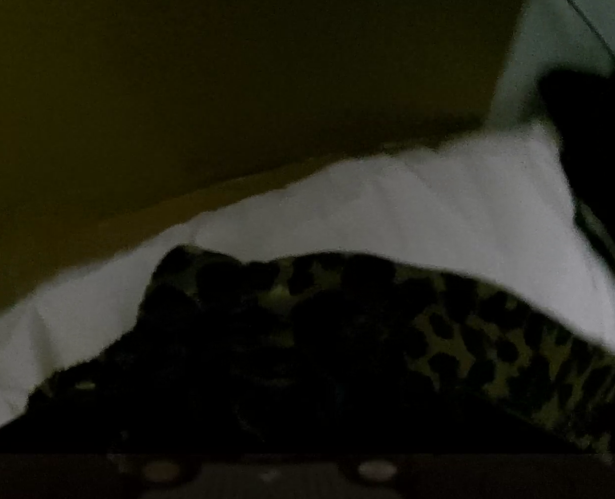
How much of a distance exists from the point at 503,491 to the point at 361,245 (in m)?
0.175

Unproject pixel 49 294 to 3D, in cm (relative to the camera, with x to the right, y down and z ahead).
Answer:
(-17.5, 2.9, 20.7)

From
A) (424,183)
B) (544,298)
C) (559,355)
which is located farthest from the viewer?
(424,183)

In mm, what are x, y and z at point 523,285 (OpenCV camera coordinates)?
(132, 20, 195)

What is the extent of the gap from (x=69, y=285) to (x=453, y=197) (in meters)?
0.261

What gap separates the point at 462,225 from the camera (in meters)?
0.216

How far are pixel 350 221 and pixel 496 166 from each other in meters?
0.123

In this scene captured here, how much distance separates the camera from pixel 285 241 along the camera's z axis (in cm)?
21.9

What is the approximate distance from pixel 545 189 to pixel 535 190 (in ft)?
0.037

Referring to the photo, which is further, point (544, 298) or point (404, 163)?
point (404, 163)

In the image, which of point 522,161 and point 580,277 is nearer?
point 580,277

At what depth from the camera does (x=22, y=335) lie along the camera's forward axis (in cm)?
19.1

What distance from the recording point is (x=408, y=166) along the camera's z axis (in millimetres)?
240

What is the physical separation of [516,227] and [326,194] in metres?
0.129

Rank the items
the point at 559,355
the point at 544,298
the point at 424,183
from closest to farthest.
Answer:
the point at 559,355, the point at 544,298, the point at 424,183

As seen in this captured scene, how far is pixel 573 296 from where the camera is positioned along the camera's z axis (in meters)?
0.189

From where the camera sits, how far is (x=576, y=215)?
216mm

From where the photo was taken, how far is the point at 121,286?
0.207 meters

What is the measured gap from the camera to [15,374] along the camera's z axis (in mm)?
176

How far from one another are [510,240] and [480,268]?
0.033 metres

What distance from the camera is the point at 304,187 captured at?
0.239 metres

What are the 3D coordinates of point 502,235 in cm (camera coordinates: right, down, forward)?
(12.5, -1.0, 21.2)

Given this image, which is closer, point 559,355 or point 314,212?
point 559,355
